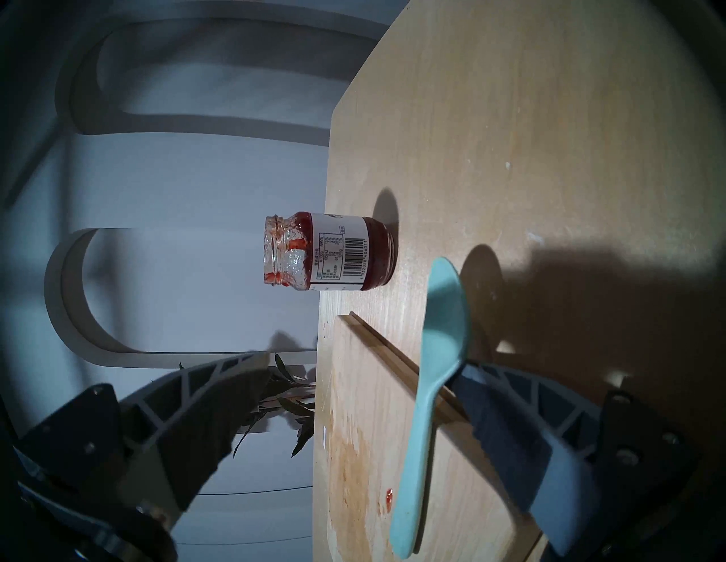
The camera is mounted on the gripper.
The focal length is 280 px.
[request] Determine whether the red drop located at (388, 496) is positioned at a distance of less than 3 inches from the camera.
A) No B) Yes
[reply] A) No
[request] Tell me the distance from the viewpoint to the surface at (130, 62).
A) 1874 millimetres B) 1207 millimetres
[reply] B) 1207 millimetres
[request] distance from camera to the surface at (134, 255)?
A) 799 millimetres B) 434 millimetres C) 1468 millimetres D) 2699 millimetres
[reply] C) 1468 millimetres
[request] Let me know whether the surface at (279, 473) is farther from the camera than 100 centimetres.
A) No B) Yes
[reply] B) Yes
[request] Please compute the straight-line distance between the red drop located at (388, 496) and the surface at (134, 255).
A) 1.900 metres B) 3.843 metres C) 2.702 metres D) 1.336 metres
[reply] A) 1.900 metres
